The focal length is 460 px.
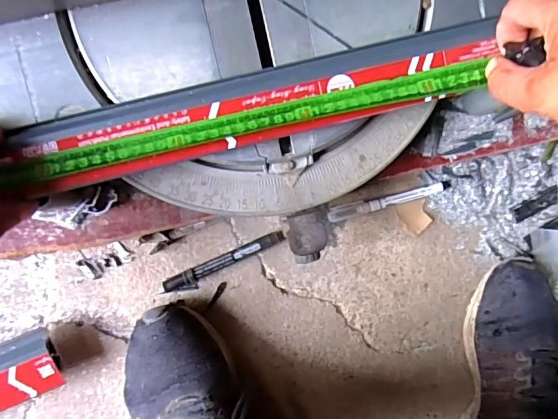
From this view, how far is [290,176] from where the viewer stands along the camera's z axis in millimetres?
403

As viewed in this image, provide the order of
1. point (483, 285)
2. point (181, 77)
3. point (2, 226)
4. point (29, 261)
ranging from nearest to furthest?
1. point (2, 226)
2. point (181, 77)
3. point (29, 261)
4. point (483, 285)

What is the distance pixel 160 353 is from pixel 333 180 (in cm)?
24.0

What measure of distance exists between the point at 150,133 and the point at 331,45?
0.534 feet

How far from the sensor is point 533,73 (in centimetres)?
30.1

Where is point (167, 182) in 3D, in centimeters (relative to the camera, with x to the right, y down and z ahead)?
(-9.5, -2.3, 39.3)

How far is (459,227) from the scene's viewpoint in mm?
523

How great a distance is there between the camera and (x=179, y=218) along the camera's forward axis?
449 mm

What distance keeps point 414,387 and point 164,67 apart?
0.442m

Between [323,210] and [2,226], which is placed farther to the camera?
[323,210]

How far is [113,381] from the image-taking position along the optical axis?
0.487m

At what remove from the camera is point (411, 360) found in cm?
53.2

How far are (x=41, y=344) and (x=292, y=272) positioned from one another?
25.6 centimetres

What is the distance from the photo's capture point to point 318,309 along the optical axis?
0.513 metres

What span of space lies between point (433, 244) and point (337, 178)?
0.182 meters

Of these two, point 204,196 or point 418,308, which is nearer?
point 204,196

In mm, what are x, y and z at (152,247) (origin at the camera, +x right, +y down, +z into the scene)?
(-132, 39, 480)

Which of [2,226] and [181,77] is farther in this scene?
[181,77]

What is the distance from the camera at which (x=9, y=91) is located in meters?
0.356

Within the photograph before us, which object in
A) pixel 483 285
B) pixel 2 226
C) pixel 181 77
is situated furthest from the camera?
pixel 483 285

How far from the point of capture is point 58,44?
356 mm

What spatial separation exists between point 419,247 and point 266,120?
0.261m

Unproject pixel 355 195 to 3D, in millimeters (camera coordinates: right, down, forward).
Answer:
(84, -15, 506)
